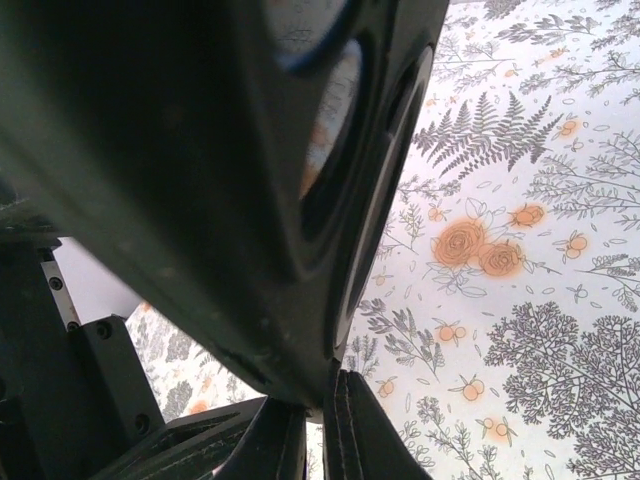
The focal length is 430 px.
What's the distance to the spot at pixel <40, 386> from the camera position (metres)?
0.144 m
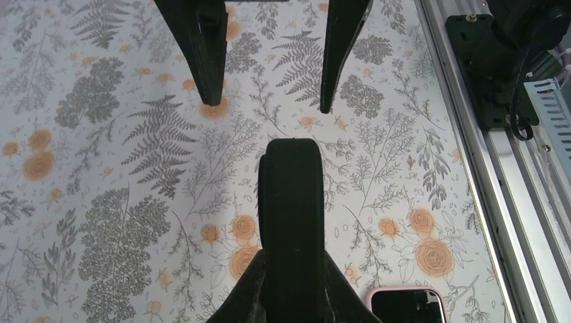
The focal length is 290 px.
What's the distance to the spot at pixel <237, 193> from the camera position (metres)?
0.353 m
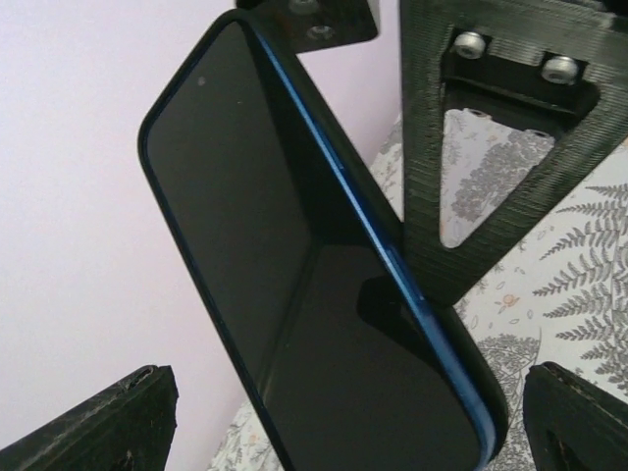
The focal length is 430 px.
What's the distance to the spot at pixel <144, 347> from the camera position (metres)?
0.432 m
